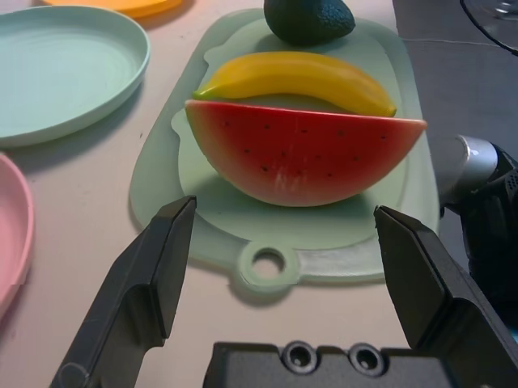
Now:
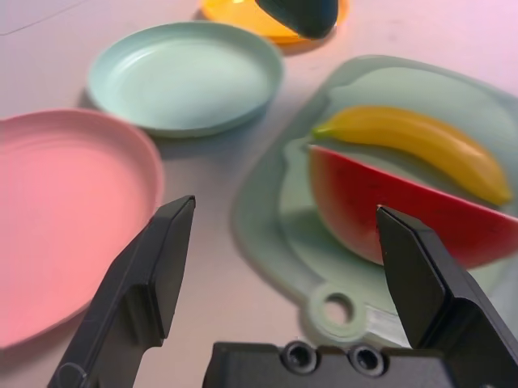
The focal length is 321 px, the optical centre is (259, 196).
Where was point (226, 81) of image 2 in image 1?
[88, 68]
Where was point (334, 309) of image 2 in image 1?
[264, 265]
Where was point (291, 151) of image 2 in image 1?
[178, 123]
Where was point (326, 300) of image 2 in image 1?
[254, 259]
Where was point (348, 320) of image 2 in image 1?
[280, 270]
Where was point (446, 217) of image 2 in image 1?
[338, 134]
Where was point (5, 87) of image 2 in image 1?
out of view
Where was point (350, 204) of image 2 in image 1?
[245, 151]
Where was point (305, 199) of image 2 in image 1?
[206, 167]
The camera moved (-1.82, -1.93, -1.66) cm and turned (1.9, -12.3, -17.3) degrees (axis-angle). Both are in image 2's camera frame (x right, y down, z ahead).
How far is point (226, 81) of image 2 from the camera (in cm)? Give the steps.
Match in image 1: (88, 68)
Lens distortion: small
Corrected for the turn = (88, 68) rotated by (-1.9, 12.3, 17.3) degrees = (208, 57)
Shift in y = 57 - 81 = -24 px
Pixels from centre = 57 - 196 = -139 px
Depth = (focal length * move down - pixels from centre * move ahead) / shift = (321 * (-1.93) - (-139) * (-1.66)) / (-24) = (-619.53 - 230.74) / (-24) = -850.27 / (-24) = 35.4 cm
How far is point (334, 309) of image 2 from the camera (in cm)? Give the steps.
Match in image 1: (264, 265)
Lens distortion: small
Corrected for the turn = (264, 265) rotated by (-1.9, 12.3, 17.3) degrees = (310, 286)
Shift in x = 310 - 334 = -24 px
Pixels from centre = 310 - 259 = 51 px
Depth = (focal length * move right - pixels from centre * move ahead) / shift = (321 * (-1.82) - 51 * (-1.66)) / (-24) = (-584.22 - (-84.66)) / (-24) = -499.56 / (-24) = 20.8 cm
